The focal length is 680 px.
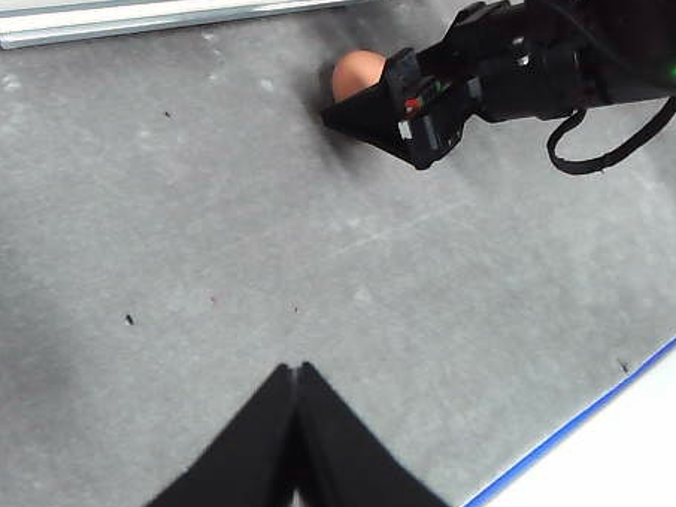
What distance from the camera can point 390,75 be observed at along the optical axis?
1.187ft

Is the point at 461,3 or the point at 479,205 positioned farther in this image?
the point at 461,3

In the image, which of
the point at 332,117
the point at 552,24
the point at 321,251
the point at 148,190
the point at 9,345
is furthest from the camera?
the point at 332,117

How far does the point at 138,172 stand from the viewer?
347 millimetres

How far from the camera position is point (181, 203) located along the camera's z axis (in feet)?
1.154

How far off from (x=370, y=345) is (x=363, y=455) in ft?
0.945

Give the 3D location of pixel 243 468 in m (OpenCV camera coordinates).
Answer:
(-0.012, 0.027, 0.085)

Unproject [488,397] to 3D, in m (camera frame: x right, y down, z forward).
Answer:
(0.085, 0.082, 0.398)

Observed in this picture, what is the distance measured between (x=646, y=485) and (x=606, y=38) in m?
0.271

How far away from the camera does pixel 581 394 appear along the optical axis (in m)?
0.433

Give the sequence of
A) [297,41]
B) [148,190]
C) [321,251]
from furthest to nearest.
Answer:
[297,41]
[321,251]
[148,190]

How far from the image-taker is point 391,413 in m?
0.362

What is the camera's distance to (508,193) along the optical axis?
48.1cm

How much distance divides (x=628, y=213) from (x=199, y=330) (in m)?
0.365

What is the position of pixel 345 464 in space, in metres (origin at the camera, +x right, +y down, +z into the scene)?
(0.001, 0.026, 0.085)

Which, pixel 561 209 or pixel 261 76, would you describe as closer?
pixel 261 76

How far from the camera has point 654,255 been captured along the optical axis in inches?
20.87

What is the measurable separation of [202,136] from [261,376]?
139 millimetres

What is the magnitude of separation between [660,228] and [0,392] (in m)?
0.483

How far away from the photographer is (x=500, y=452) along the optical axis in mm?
385

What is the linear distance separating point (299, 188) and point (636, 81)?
181mm

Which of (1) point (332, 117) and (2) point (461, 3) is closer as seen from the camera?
(1) point (332, 117)

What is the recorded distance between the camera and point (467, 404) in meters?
0.388
